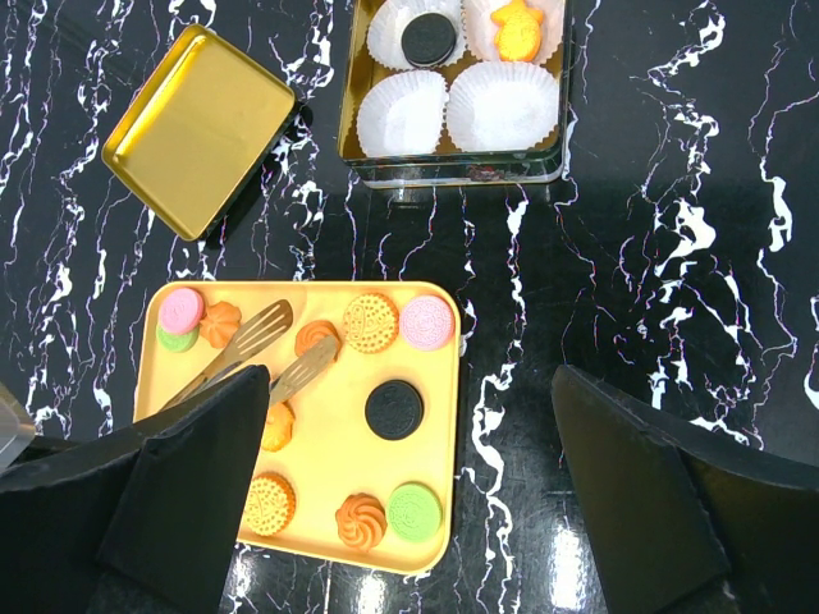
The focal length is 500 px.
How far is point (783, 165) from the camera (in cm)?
34.1
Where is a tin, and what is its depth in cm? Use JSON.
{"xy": [454, 170], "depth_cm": 38.4}
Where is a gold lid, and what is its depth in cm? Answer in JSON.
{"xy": [198, 128], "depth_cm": 50.3}
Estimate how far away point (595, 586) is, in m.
0.34
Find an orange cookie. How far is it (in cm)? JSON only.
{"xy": [518, 31], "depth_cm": 38.8}
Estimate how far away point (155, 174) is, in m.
0.51
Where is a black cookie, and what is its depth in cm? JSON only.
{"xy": [422, 39], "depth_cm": 41.9}
